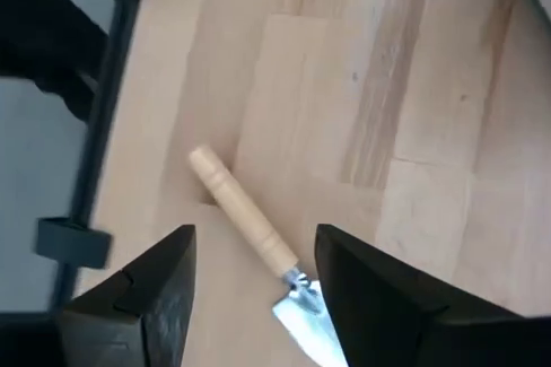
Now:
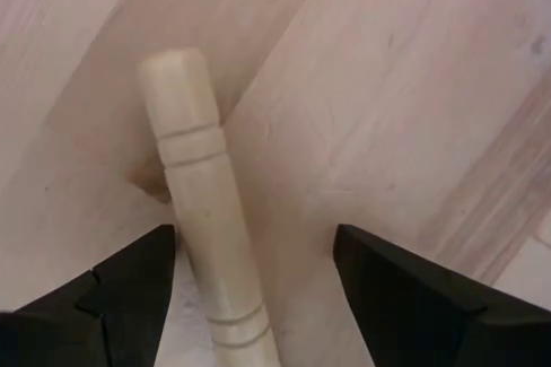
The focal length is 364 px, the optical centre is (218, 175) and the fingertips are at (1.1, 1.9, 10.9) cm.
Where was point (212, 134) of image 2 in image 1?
[222, 173]
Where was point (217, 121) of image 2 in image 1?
[223, 167]
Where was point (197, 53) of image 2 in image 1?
[205, 145]
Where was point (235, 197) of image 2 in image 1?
[245, 195]
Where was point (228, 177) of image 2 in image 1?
[237, 186]
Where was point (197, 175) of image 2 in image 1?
[223, 191]
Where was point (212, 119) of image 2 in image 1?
[221, 167]
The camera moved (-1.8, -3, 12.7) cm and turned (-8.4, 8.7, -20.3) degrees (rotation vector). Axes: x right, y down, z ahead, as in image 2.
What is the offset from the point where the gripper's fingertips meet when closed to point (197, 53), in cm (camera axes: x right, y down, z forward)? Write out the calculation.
Same point in image 1: (205, 145)
Lens distortion: small, but the point shifts too little to triangulate reliably
Depth ≈ 9.9 cm
Right of the camera = (x − centre x) × depth ÷ focal length = (197 − 218) × 9.9 ÷ 364 = -0.6 cm
Down from the camera = (y − centre y) × depth ÷ focal length = (53 − 175) × 9.9 ÷ 364 = -3.3 cm
From the fingertips = (right, down, depth) − fingertips = (-0.6, -3.3, 9.9) − (1.1, 1.9, 10.9) = (-1.7, -5.2, -1.0) cm
Between the fingers? no
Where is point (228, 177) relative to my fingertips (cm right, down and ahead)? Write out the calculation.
Same point in image 1: (237, 186)
Lens distortion: small
With the camera's turn undone = (237, 186) rotated by (8.4, -8.7, 20.3) degrees = (187, 130)
Parallax in y = 130 − 177 = -47 px
Pixels from centre = 130 − 175 = -45 px
Depth = (focal length × move down − pixels from centre × move ahead) ÷ parallax = (364 × (-3) − (-45) × 12.7) ÷ (-47) = (-1092 − (-571.5)) ÷ (-47) = -520.5 ÷ (-47) = 11.1 cm
Right of the camera = (x − centre x) × depth ÷ focal length = (228 − 218) × 11.1 ÷ 364 = 0.3 cm
Down from the camera = (y − centre y) × depth ÷ focal length = (177 − 175) × 11.1 ÷ 364 = 0.1 cm
From the fingertips = (right, down, depth) − fingertips = (0.3, 0.1, 11.1) − (1.1, 1.9, 10.9) = (-0.8, -1.8, 0.2) cm
Between the fingers? maybe
